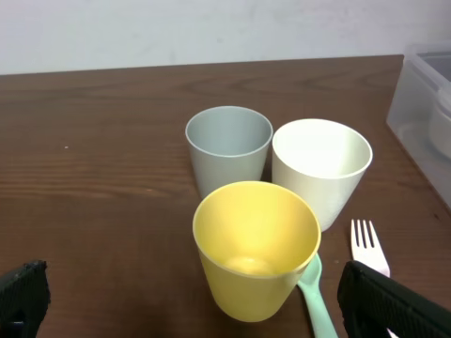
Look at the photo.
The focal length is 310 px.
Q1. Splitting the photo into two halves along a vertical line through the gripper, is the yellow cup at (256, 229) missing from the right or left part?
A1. left

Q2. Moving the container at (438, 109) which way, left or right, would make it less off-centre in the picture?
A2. left

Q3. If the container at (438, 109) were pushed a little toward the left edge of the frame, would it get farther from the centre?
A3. no

